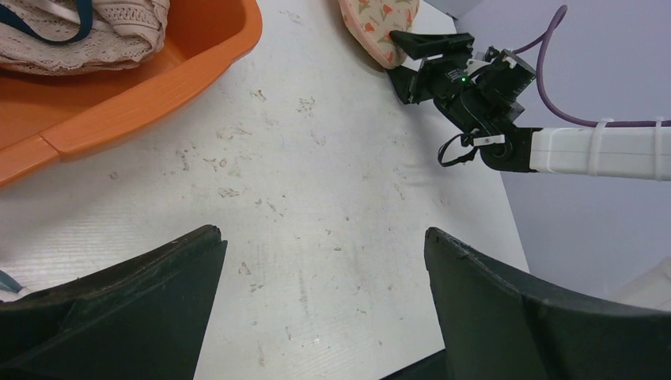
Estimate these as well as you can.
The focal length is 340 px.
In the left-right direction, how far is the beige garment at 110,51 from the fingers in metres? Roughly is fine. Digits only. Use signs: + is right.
-0.17
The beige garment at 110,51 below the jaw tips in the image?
no
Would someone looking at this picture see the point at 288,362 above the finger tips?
no
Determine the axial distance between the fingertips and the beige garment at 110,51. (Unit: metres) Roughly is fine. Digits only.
0.17
